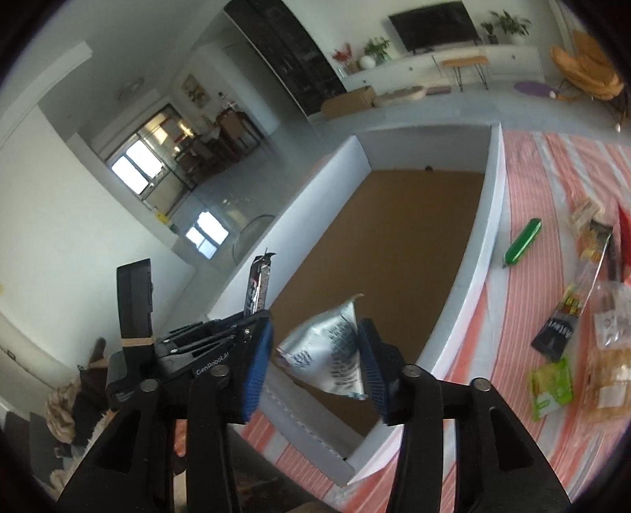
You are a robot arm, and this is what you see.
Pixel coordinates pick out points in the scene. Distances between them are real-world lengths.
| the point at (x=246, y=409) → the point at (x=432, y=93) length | 2809 mm |
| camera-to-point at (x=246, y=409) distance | 65 mm |
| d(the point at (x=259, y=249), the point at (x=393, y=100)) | 2533 mm |
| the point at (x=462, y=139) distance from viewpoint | 294 mm |
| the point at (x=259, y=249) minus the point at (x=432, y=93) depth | -1458 mm |
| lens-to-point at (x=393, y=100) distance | 2048 mm |
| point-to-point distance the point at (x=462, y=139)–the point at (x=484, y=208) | 204 mm |
